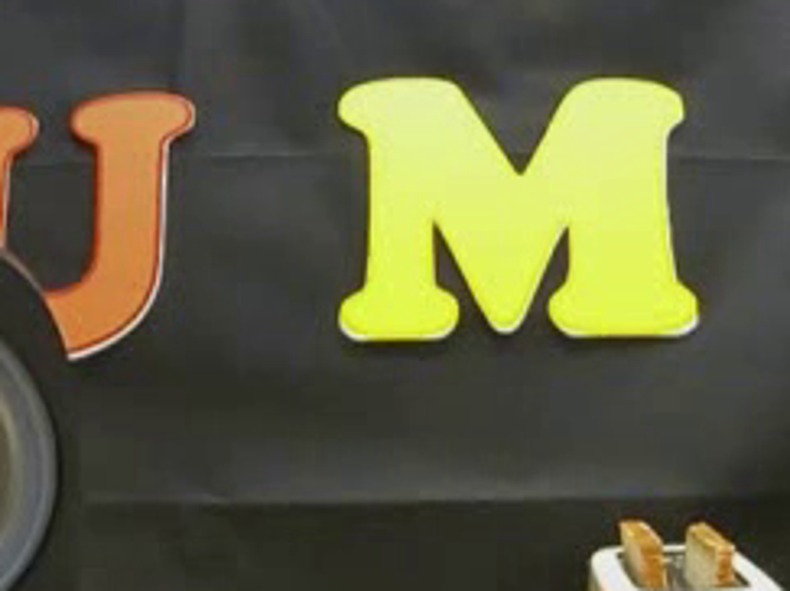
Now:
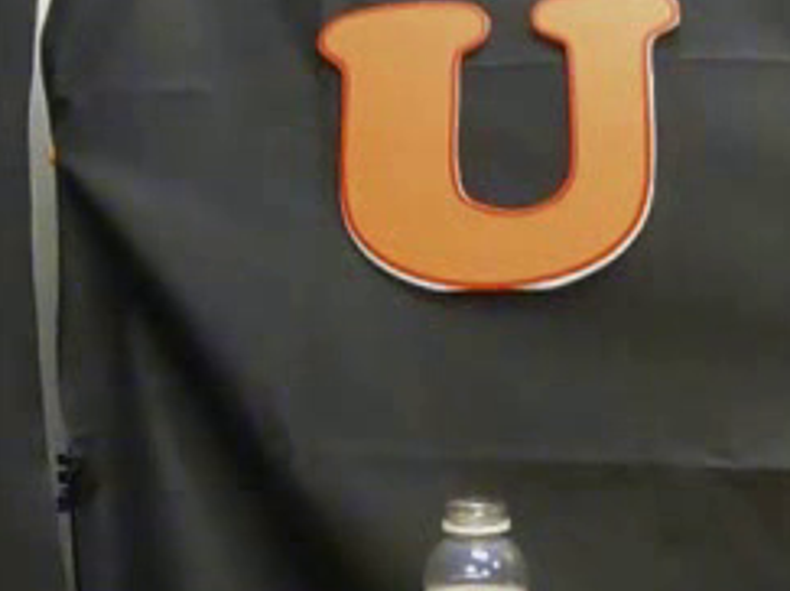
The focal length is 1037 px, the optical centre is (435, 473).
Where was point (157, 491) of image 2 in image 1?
out of view
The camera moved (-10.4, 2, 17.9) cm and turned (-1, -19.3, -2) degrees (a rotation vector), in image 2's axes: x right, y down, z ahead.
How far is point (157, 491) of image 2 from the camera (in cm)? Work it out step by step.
Match in image 1: out of view, so can't triangulate
Depth ≈ 92.4 cm
